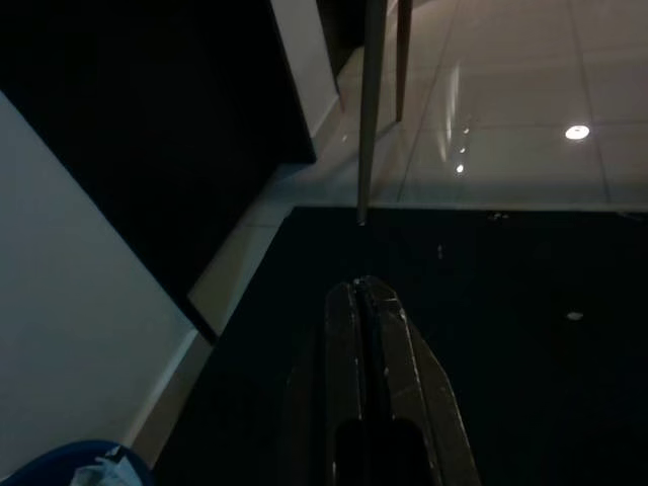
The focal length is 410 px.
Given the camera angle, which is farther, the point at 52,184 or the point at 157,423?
the point at 157,423

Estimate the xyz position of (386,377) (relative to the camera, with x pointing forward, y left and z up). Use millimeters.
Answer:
(71, -10, -23)

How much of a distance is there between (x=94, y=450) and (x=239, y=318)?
495 mm

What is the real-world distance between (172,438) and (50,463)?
0.307 meters

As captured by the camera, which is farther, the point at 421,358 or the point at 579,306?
the point at 579,306

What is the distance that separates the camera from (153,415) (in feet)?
2.918

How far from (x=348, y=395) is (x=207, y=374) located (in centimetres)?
102.8

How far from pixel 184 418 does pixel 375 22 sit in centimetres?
96.7

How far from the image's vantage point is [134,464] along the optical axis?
60.8 cm

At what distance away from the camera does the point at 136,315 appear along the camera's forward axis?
33.38 inches

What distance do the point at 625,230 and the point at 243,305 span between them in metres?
0.976

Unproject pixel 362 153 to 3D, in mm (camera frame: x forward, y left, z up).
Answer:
(1115, -87, 234)

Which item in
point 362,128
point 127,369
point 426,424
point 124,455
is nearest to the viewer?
point 426,424

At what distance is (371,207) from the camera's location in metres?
1.293

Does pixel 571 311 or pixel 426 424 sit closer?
pixel 426 424

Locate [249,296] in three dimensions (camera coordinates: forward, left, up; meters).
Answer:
(1.154, 0.224, -0.152)

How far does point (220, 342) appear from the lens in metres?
1.066

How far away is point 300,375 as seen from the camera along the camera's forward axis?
0.084 metres

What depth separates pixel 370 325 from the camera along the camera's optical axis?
0.269 ft

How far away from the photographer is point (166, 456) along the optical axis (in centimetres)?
89.1

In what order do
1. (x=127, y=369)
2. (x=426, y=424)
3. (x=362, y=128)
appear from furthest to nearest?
1. (x=362, y=128)
2. (x=127, y=369)
3. (x=426, y=424)

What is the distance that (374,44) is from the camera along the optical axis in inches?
35.82
